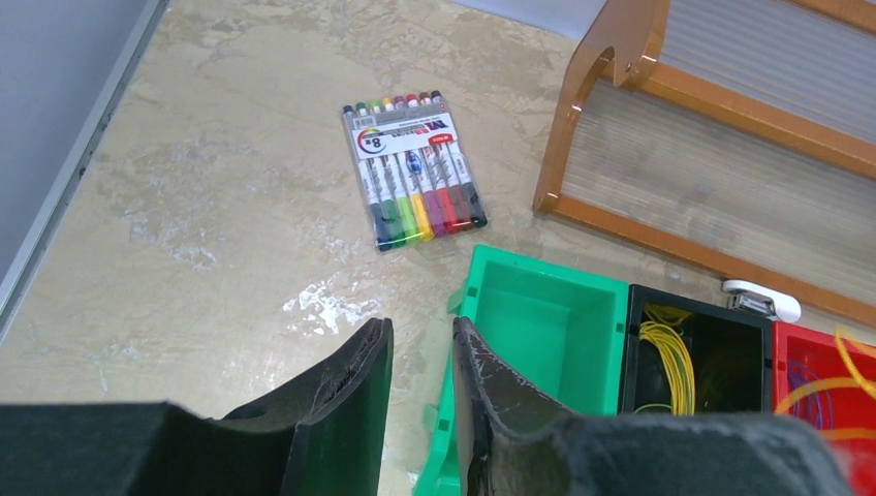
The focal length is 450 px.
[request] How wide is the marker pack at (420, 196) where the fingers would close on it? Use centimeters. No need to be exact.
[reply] 10 centimeters
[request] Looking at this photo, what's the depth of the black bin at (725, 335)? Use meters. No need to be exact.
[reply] 0.36 meters
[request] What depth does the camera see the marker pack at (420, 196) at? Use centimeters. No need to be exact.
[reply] 39 centimeters
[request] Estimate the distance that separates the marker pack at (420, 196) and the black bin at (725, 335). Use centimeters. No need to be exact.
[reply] 28 centimeters
